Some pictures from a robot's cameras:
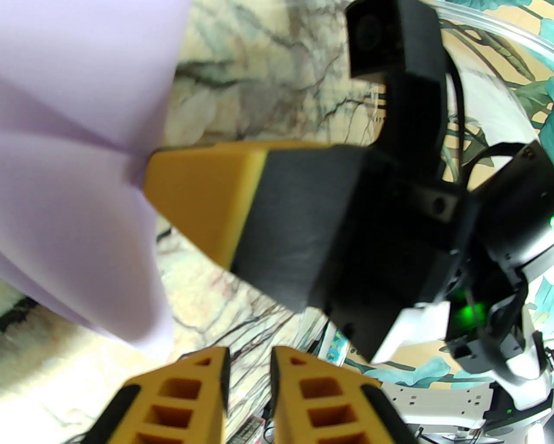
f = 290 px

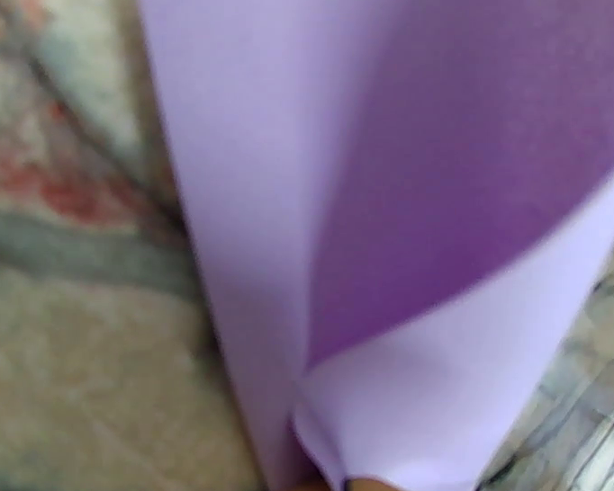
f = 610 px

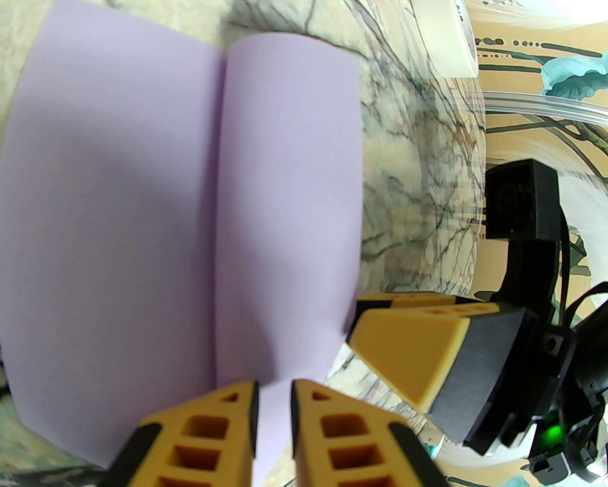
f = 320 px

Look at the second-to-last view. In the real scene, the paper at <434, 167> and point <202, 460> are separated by 5.0 cm, point to point.
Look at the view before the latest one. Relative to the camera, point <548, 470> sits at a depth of 16.9 cm.
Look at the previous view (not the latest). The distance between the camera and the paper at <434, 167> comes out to 7.7 cm.
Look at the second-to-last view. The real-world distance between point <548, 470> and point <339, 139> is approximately 14.7 cm.
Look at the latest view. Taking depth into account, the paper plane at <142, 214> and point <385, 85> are 14.3 cm apart.
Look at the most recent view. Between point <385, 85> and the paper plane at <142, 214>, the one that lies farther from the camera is point <385, 85>.
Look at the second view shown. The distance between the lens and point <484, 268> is 8.3 cm.
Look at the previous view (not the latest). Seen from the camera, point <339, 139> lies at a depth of 7.2 cm.
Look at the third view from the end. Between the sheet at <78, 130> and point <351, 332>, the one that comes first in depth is the sheet at <78, 130>.
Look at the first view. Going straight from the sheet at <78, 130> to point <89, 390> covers 9.9 cm.
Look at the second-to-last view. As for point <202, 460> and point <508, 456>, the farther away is point <508, 456>.
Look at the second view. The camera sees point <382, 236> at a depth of 7.8 cm.
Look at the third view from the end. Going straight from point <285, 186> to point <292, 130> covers 12.2 cm.
